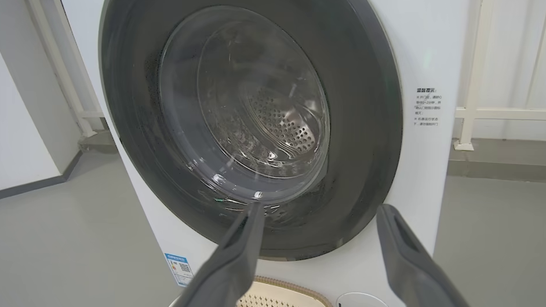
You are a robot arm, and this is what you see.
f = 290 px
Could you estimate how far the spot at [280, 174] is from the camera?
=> 478 mm.
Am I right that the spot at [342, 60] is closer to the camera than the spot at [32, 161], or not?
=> Yes.
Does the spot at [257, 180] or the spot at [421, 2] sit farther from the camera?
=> The spot at [257, 180].
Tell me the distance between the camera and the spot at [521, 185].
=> 909 mm.
